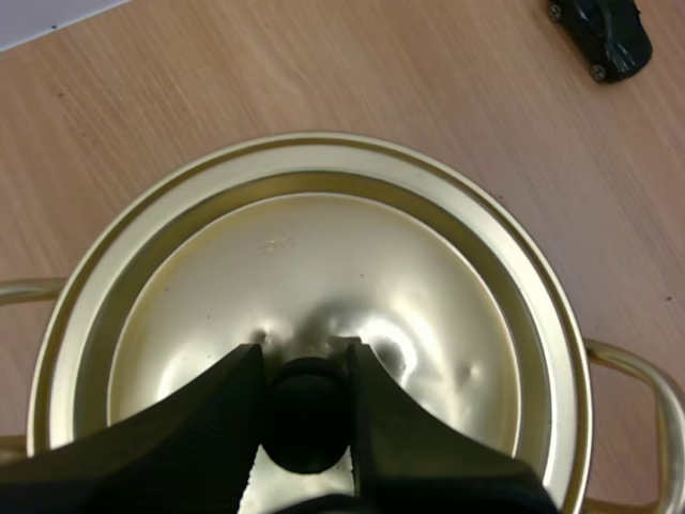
Locate a knob with one point.
=> (307, 418)
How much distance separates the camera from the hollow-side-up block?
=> no hollow-side-up block in this image
